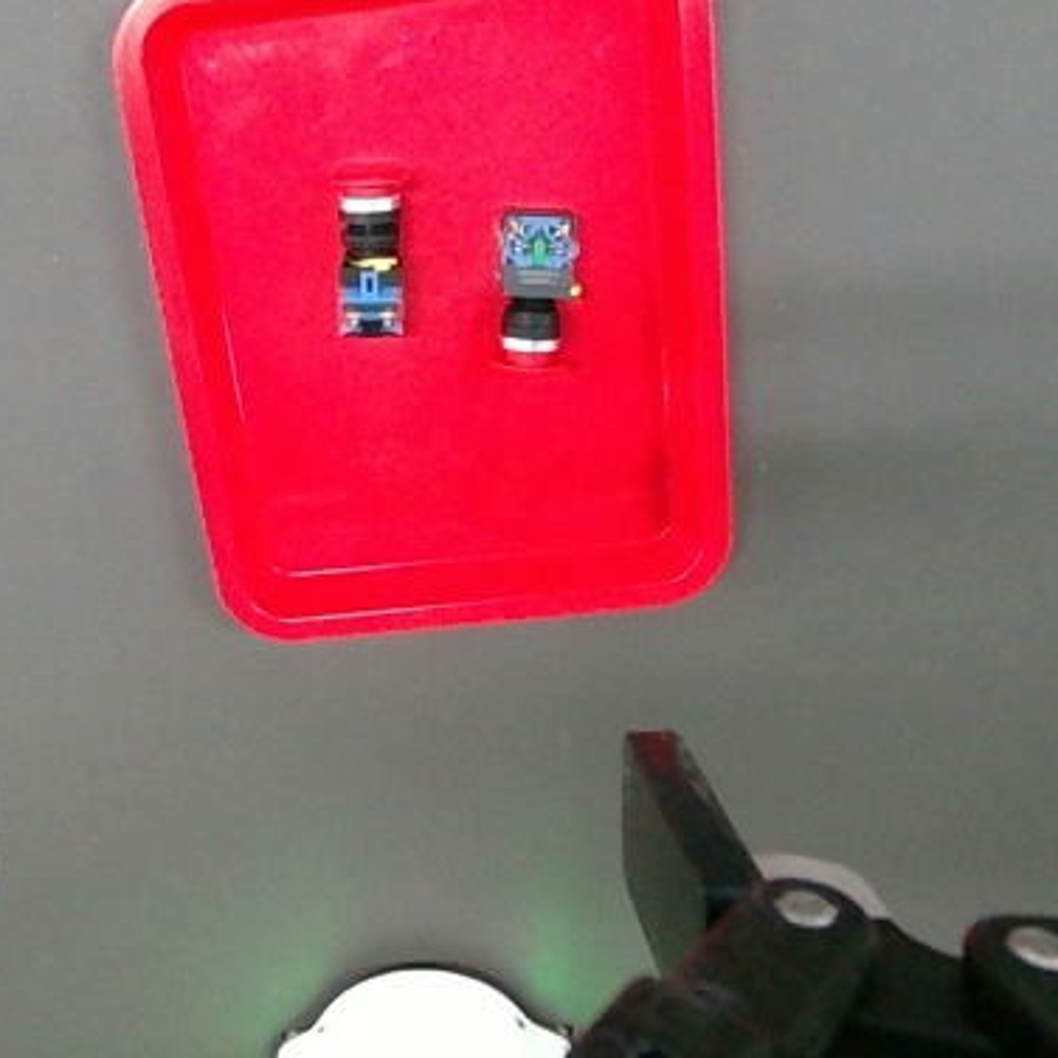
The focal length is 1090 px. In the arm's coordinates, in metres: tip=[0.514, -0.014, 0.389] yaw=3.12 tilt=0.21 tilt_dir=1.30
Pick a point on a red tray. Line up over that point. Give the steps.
Red tray: pixel (409, 479)
Spot straight below the gripper: (393, 307)
Error right in the image ≈ 0.006 m
Error up in the image ≈ -0.101 m
Image right, in the arm's axes = (cos(yaw), sin(yaw)) = (cos(3.12), sin(3.12)) = (-1.000, 0.022)
Image up, in the arm's axes = (-sin(yaw), cos(yaw)) = (-0.022, -1.000)
Move = error right × image right + error up × image up = 0.006 × (-1.000, 0.022) + (-0.101) × (-0.022, -1.000) = (-0.004, 0.101) m
Target = tip + move = (0.514, -0.014) + (-0.004, 0.101) = (0.510, 0.087) m
Distance to move = √((-0.004)² + 0.101²) = 0.101 m
Already lined up (within 0.02 m)? 0.101 ≥ 0.02, so no
